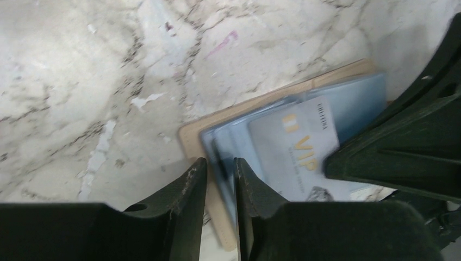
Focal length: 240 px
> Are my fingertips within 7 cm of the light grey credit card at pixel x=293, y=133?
Yes
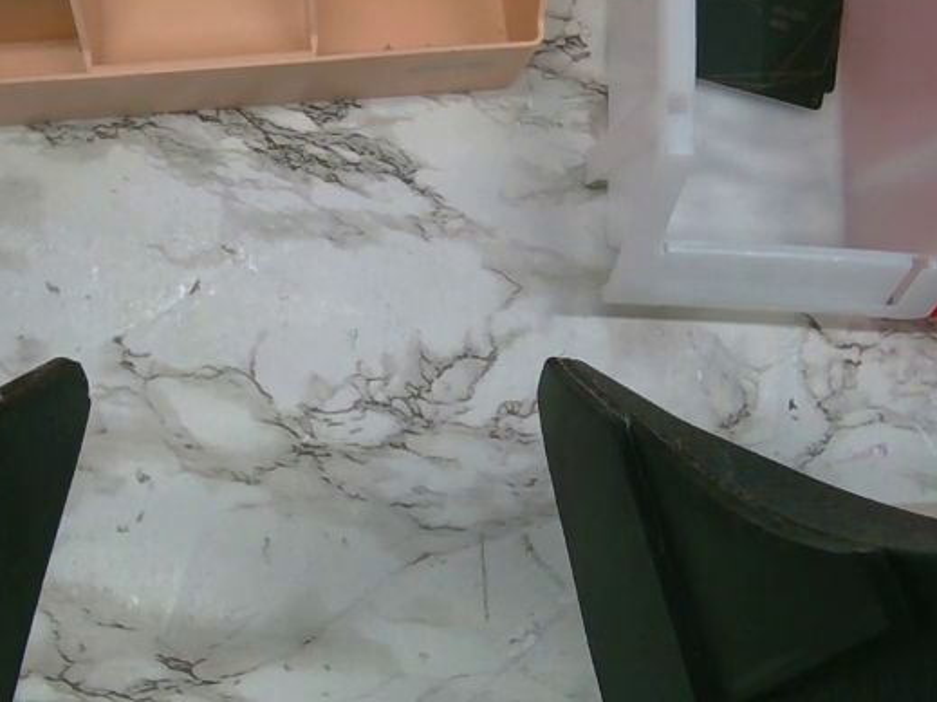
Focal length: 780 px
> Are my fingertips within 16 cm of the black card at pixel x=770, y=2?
No
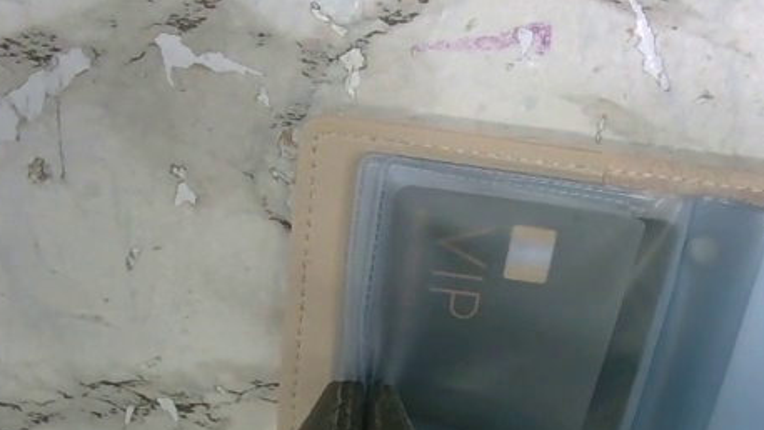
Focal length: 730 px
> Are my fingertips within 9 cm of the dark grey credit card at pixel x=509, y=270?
Yes
